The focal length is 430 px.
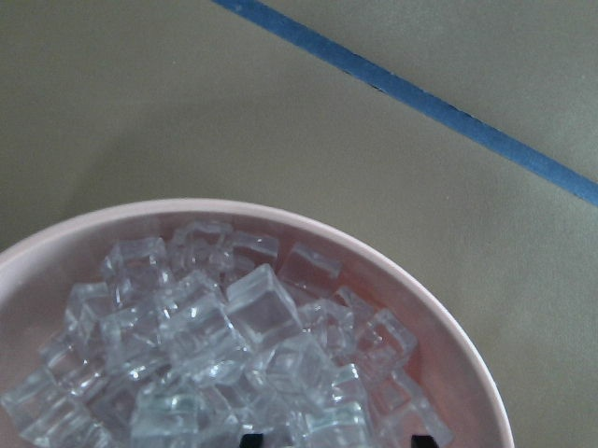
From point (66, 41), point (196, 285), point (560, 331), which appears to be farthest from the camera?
point (560, 331)

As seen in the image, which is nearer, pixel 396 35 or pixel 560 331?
pixel 396 35

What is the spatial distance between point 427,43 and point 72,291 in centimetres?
19.7

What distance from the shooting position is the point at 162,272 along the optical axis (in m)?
0.170

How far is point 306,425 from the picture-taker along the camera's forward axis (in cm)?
15.6

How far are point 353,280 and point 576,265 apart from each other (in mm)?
133

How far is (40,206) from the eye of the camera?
219mm

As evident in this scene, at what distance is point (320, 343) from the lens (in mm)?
161

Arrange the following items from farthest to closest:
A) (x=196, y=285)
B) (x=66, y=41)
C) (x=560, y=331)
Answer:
(x=560, y=331) > (x=66, y=41) > (x=196, y=285)

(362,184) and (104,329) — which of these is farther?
(362,184)

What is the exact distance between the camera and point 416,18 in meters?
0.211

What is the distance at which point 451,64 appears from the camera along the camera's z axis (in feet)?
0.701

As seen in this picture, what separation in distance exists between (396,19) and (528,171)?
0.334 ft

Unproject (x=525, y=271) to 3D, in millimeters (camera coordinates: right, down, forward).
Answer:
(120, 26, 229)

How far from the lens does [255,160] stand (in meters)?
0.218

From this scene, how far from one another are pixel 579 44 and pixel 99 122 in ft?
0.793

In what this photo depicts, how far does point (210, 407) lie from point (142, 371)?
0.033 m

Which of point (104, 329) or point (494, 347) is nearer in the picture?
point (104, 329)

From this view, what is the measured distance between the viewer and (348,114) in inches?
8.50

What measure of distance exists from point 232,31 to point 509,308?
0.203 metres

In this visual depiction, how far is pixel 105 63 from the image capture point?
0.210 metres

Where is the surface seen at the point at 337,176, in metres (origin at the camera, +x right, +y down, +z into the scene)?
(0.019, -0.023, 0.220)

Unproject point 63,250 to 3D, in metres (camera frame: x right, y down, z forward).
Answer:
(-0.077, 0.009, 0.140)
